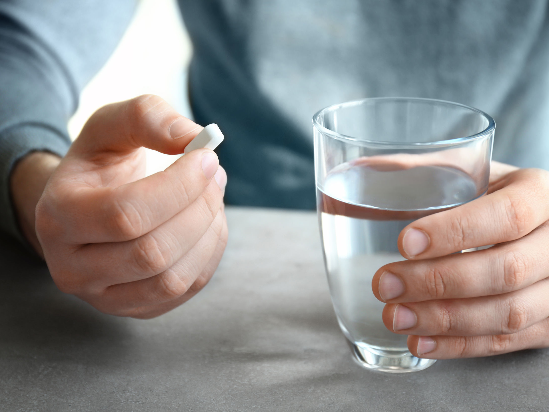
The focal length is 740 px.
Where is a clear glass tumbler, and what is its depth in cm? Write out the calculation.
Location: (388, 197)
Edge pixels: (358, 359), (416, 99)
Size in the image = √((416 - 358)² + (359 - 99)²) = 266 px
Actual size ≈ 11.9 cm
Distance from the camera = focal length · actual size / size in the image = 740 · 11.9 / 266 = 33.1 cm
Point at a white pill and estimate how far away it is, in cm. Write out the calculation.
Location: (206, 139)
Edge pixels: (184, 151), (220, 131)
Size in the image = √((220 - 184)² + (151 - 131)²) = 41 px
Actual size ≈ 1.8 cm
Distance from the camera = focal length · actual size / size in the image = 740 · 1.8 / 41 = 32.5 cm
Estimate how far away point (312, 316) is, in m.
0.395
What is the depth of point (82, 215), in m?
0.317
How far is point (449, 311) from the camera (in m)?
0.323
